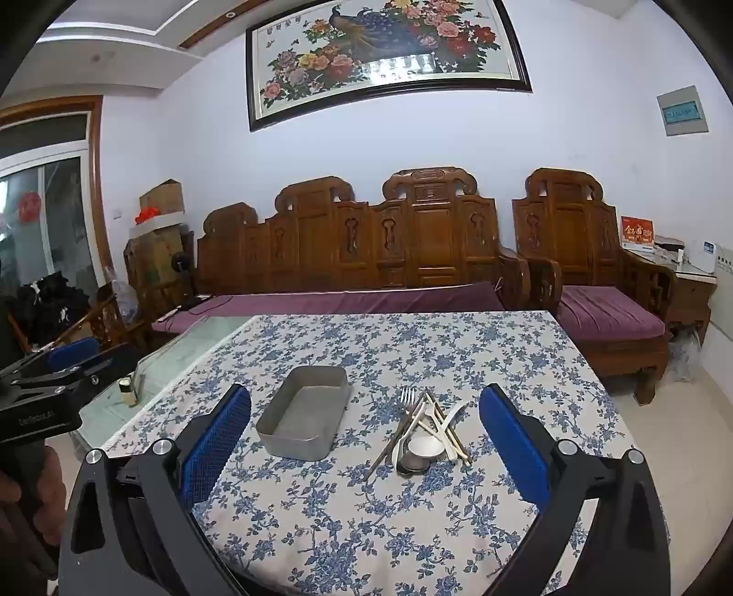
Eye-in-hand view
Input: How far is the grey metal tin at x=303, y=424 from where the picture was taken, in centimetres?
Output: Depth: 49.0 cm.
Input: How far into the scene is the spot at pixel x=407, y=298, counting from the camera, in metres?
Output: Estimated at 1.360 m.
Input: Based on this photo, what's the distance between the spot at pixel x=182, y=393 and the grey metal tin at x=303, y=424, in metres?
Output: Roughly 0.376 m.
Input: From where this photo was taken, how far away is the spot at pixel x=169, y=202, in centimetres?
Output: 177.8 cm.
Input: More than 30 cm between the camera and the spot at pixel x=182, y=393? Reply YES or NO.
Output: YES
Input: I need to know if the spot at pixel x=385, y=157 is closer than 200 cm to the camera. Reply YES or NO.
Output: YES
